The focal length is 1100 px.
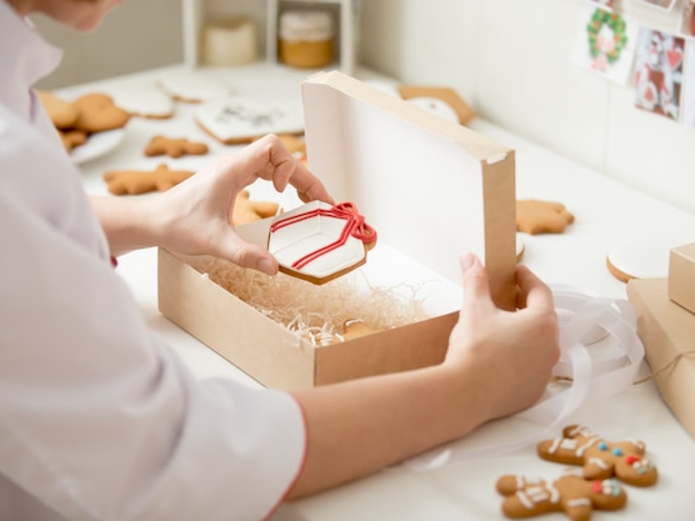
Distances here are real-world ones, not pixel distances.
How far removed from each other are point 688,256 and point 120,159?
2.85 ft

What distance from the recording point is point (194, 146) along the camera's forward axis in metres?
1.63

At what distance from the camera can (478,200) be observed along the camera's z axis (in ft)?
3.62

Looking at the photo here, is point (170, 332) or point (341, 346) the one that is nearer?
point (341, 346)

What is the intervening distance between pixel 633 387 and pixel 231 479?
44 cm

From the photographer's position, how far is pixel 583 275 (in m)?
1.29

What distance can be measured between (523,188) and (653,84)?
217mm

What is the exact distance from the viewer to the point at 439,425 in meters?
0.94

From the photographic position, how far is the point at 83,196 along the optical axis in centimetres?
82

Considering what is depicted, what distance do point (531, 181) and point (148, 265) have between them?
551 mm

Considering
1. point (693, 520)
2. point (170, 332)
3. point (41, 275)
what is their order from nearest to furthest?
point (41, 275) → point (693, 520) → point (170, 332)

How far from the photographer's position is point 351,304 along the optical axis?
3.86 ft

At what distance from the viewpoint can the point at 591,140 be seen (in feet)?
5.13

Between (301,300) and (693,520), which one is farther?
(301,300)

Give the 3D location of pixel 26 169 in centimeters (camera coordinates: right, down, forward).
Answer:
(-22, -6, 75)

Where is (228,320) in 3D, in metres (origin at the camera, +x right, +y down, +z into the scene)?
(-0.12, 0.06, 1.09)

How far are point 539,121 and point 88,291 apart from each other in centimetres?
103

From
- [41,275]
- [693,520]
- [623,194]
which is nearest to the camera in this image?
[41,275]

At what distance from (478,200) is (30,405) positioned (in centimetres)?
52

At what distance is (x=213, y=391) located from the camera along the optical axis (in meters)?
0.85

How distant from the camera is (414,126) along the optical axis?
1.18 m

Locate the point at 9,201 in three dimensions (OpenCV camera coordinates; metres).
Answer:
(-0.22, -0.04, 0.73)

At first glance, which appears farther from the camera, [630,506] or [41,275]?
[630,506]
